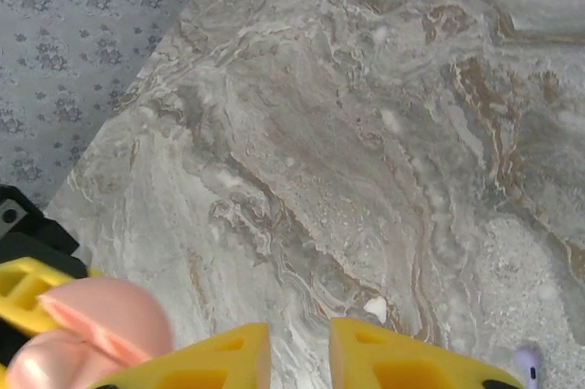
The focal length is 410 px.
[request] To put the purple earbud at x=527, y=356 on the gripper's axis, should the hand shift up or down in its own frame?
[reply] Down.
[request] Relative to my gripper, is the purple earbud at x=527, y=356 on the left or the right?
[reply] Right!
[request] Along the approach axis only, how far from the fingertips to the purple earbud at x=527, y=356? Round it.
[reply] 0.13 m forward.
